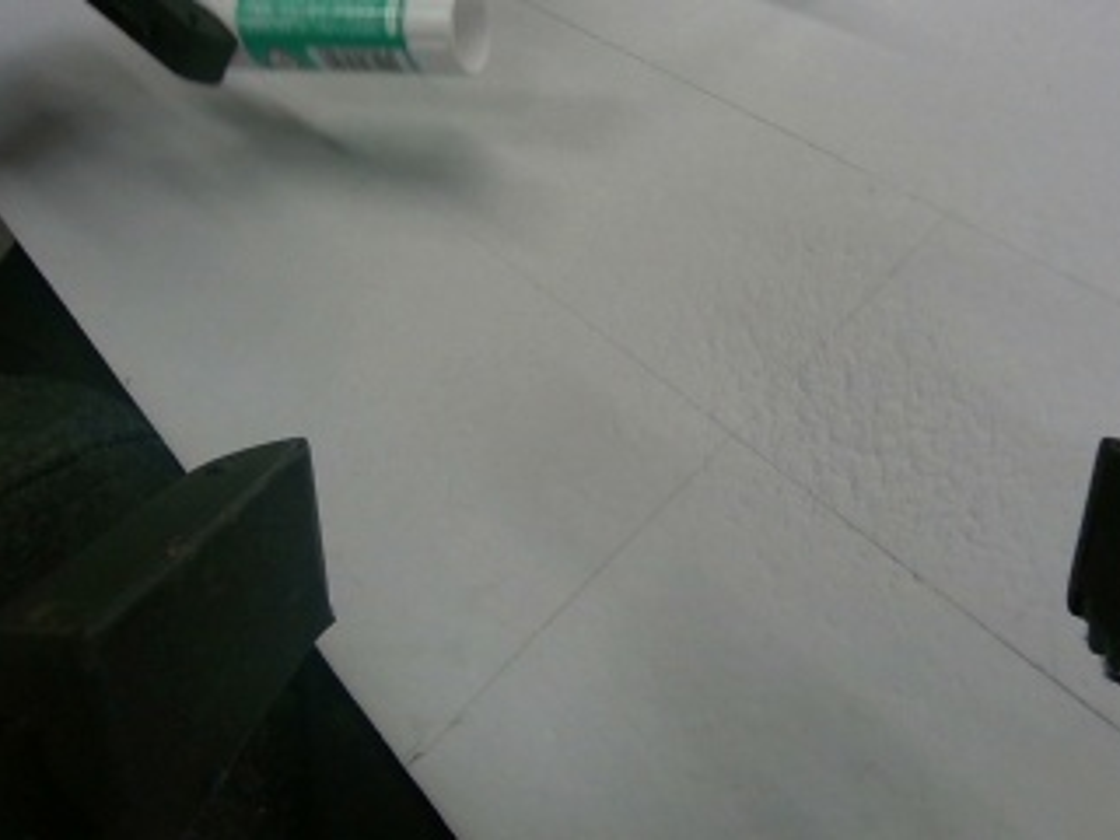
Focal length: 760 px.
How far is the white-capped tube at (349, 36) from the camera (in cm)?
22.9
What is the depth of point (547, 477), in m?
0.197
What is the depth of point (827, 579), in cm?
17.4
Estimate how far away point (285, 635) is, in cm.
7.9
